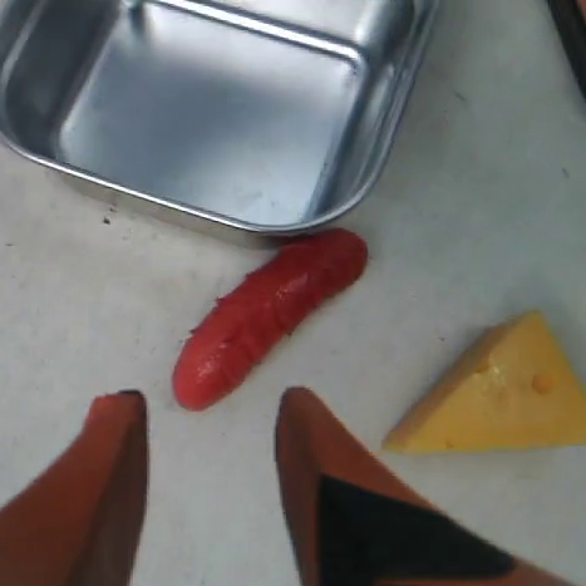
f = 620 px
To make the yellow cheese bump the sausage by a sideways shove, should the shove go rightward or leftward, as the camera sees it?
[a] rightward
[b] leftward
[b]
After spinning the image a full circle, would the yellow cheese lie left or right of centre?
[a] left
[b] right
[b]
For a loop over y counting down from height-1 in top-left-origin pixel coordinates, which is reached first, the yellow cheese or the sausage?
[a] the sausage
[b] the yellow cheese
[b]
